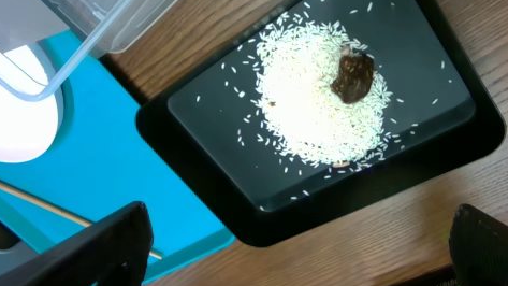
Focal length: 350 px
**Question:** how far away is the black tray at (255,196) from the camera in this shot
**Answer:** 15.1 inches.

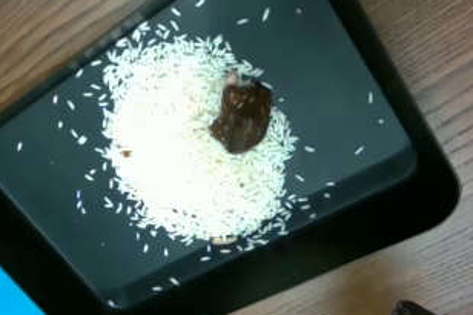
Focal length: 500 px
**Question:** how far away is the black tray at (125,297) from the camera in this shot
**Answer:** 15.1 inches.

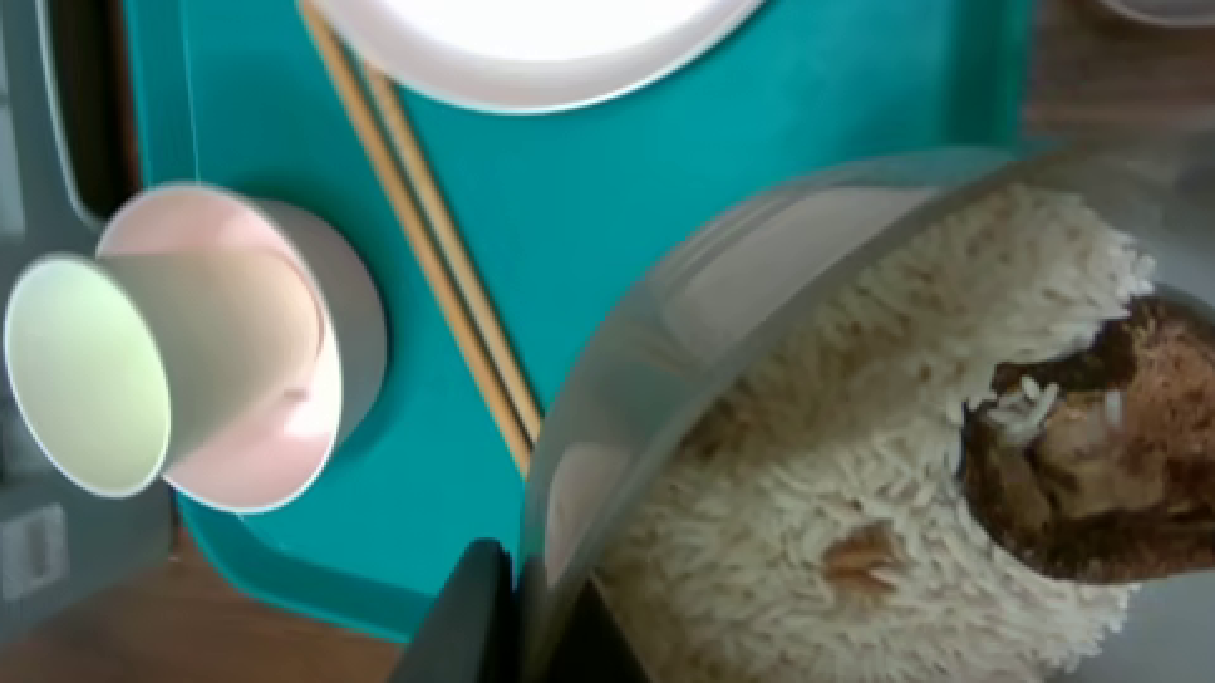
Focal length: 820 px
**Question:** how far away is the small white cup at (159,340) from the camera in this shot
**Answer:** 9.4 inches.

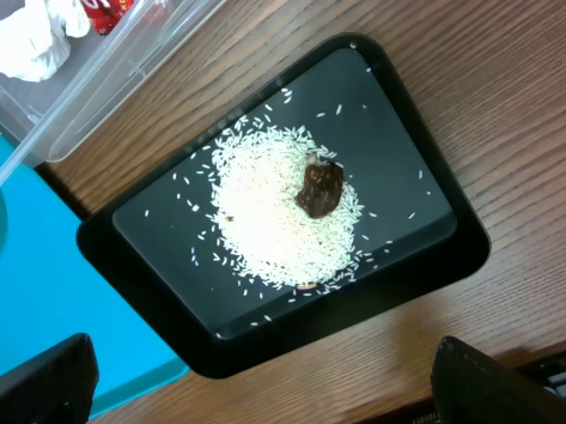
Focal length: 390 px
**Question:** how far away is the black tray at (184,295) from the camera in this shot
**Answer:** 14.6 inches.

